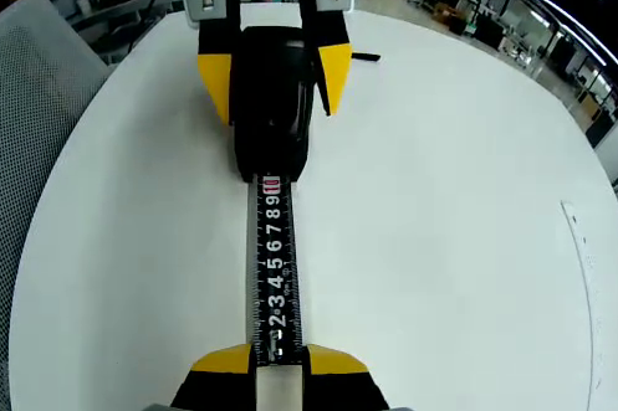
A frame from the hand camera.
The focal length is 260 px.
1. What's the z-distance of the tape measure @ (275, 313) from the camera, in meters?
0.123 meters
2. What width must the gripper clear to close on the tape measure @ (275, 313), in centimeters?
2.0 centimeters
